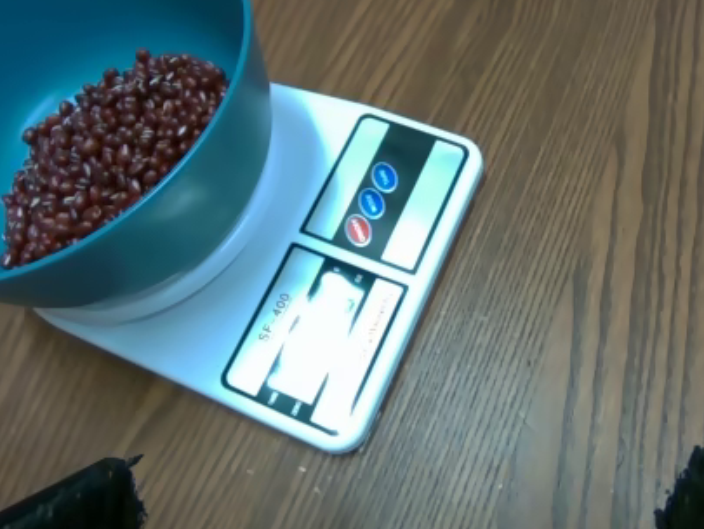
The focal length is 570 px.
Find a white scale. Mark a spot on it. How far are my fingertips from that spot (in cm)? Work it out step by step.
Where the fingertips would meet: at (410, 492), depth ~ 9.5 cm
White scale: at (277, 328), depth ~ 23.6 cm
Forward = object depth - fingertip depth = 23.6 - 9.5 = 14.1 cm
Right of the fingertips ~ -5.7 cm
Down from the fingertips ~ -1.9 cm
Straight-line distance = sqrt(forward**2 + right**2 + down**2) = sqrt(14.1**2 + (-5.7)**2 + (-1.9)**2) = 15.3 cm
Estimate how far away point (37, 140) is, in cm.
26.6
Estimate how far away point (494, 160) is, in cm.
27.3
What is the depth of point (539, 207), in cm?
25.8
